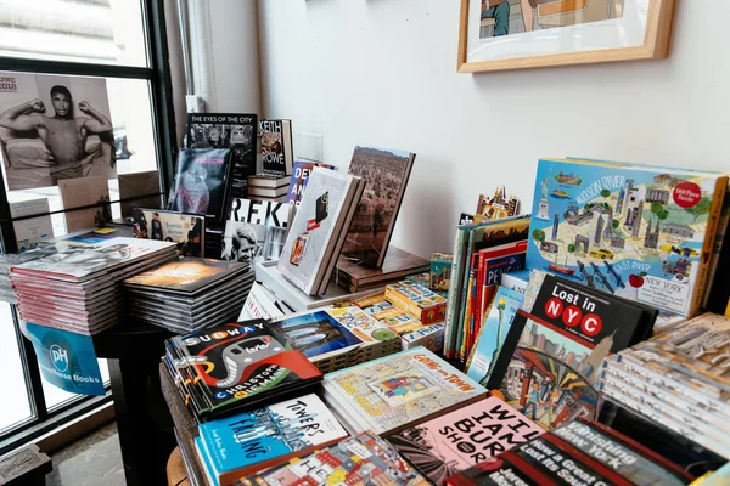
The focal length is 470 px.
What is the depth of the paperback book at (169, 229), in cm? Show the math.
Opposite edges: (134, 226), (204, 237)
Physical size ≈ 26.9 cm
Apparent size = √((204 − 134)² + (237 − 226)²) = 71 px
Distance from the camera = focal length × physical size / apparent size = 470 × 26.9 / 71 = 178.1 cm
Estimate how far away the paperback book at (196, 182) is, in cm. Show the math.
Opposite edges: (209, 148), (209, 225)
Physical size ≈ 30.4 cm
Apparent size = 225 − 148 = 77 px
Distance from the camera = focal length × physical size / apparent size = 470 × 30.4 / 77 = 185.6 cm
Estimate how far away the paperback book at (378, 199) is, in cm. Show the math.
Opposite edges: (386, 149), (354, 261)
Physical size ≈ 35.4 cm
Apparent size = √((386 − 354)² + (261 − 149)²) = 116 px
Distance from the camera = focal length × physical size / apparent size = 470 × 35.4 / 116 = 143.4 cm
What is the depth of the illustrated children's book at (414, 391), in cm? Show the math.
Opposite edges: (322, 384), (486, 392)
Physical size ≈ 30.3 cm
Apparent size = √((486 − 322)² + (392 − 384)²) = 164 px
Distance from the camera = focal length × physical size / apparent size = 470 × 30.3 / 164 = 86.8 cm
